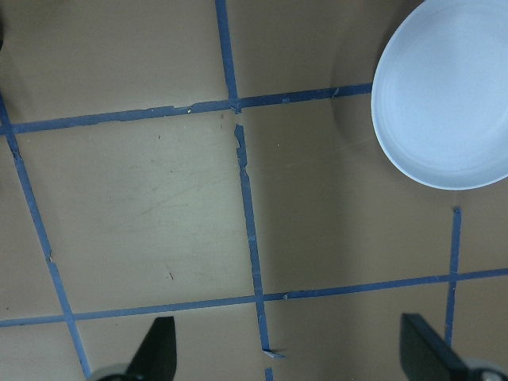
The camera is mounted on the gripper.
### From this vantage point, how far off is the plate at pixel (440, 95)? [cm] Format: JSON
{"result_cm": 38.2}

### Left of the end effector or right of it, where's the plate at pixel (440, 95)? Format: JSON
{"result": "right"}

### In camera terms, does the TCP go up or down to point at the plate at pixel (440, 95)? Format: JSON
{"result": "up"}

